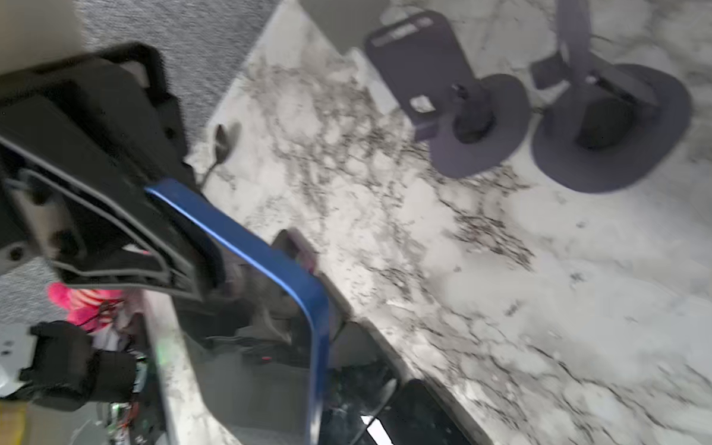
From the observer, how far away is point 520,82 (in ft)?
1.07

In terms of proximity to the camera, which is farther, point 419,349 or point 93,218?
point 419,349

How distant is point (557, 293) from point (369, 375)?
144mm

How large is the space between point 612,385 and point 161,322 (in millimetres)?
531

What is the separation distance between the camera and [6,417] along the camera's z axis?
0.71m

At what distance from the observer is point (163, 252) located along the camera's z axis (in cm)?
11.7

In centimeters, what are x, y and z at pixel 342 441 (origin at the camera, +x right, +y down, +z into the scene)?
(-1.1, 16.1, 29.9)

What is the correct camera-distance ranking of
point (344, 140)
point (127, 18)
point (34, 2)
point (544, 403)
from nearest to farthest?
point (34, 2) < point (544, 403) < point (344, 140) < point (127, 18)

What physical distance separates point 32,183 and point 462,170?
28.1cm

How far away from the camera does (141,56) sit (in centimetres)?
17.0

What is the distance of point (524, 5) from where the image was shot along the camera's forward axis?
1.152 feet

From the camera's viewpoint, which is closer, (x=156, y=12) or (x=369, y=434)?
(x=369, y=434)

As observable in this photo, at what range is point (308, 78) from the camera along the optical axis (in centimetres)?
51.5

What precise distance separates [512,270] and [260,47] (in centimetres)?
51.6

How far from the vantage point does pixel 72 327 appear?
0.46 meters

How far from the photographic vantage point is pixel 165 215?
117mm

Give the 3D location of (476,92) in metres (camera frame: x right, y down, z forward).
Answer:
(0.077, -0.078, 0.275)

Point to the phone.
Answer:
(271, 361)
